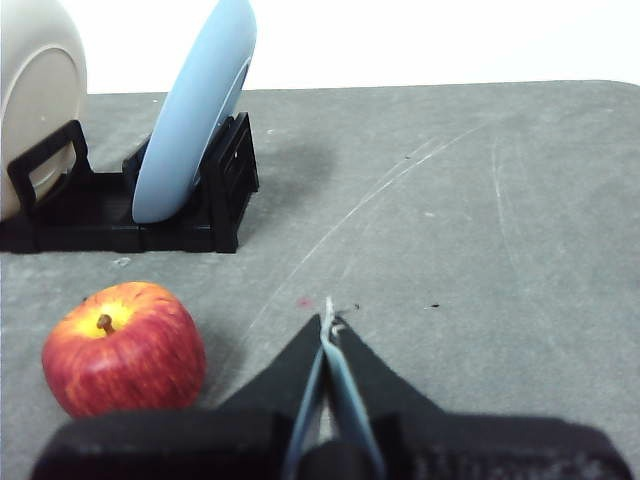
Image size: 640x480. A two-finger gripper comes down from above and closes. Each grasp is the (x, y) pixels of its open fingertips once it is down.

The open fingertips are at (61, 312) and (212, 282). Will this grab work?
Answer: No

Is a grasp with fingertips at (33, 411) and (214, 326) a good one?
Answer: Yes

